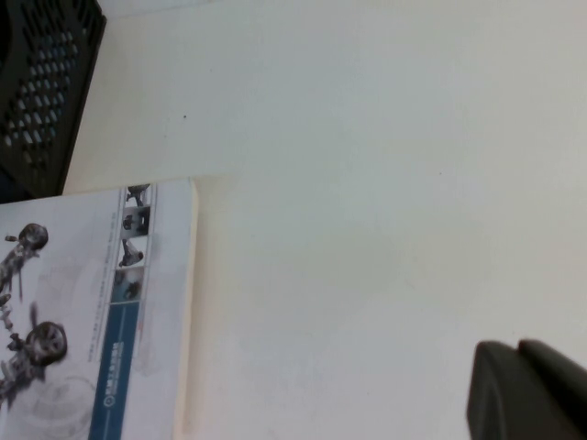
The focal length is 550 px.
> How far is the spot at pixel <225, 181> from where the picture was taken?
447 mm
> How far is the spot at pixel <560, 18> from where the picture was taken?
479 mm
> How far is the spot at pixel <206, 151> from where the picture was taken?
469 mm
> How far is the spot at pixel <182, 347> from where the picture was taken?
350 mm
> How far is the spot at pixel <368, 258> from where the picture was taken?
386 mm
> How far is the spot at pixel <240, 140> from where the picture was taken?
468 mm
